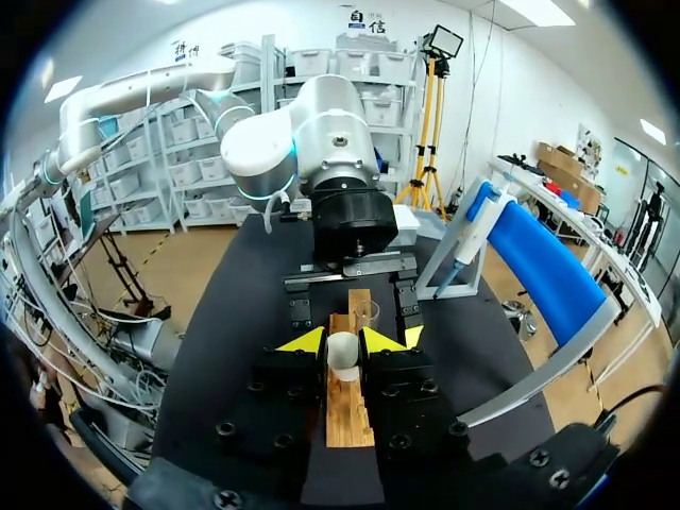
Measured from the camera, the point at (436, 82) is one hundred sixty-five centimetres away.
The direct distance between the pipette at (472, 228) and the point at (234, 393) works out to forty-four centimetres.
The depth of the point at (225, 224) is two hundred eighteen centimetres.
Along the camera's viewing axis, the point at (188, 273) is one hundred fifty-six centimetres out.
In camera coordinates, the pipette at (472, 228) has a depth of twenty-seven centimetres.
